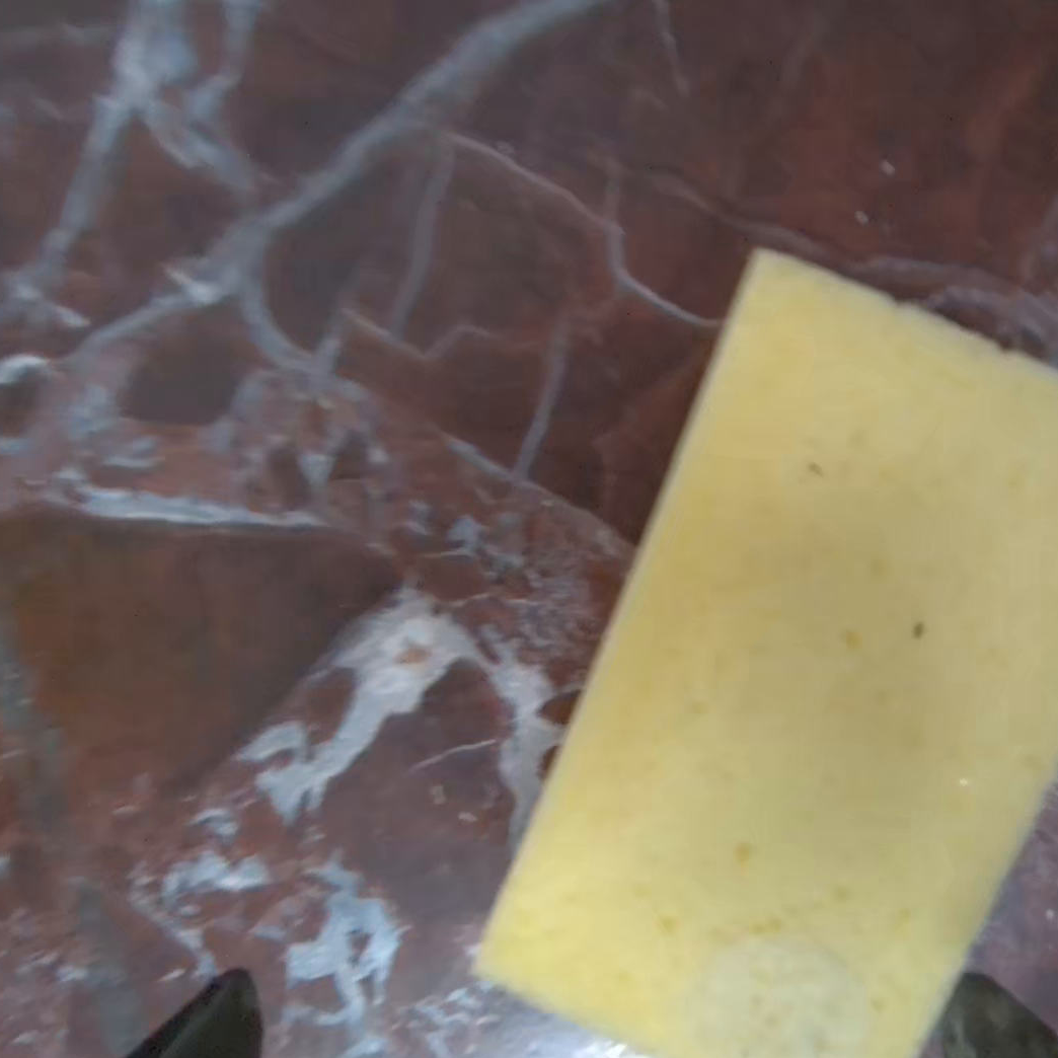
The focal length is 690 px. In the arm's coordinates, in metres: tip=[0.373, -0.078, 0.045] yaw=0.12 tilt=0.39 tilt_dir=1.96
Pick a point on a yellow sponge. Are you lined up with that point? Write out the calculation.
Yellow sponge: at (913, 534)
Where the gripper would land: (597, 935)
Error right in the picture ~ 0.047 m
Error up in the picture ~ 0.061 m
Picture right, in the arm's axes = (cos(yaw), sin(yaw)) = (cos(0.12), sin(0.12)) = (0.993, 0.120)
Picture up, in the arm's axes = (-sin(yaw), cos(yaw)) = (-0.120, 0.993)
Move = error right * picture right + error up * picture up = 0.047 * (0.993, 0.120) + 0.061 * (-0.120, 0.993) = (0.039, 0.066) m
Goal = tip + move = (0.373, -0.078) + (0.039, 0.066) = (0.412, -0.012) m
Distance to move = sqrt(0.039**2 + 0.066**2) = 0.077 m
Lined up (within 0.02 m)? 0.077 >= 0.02, so no
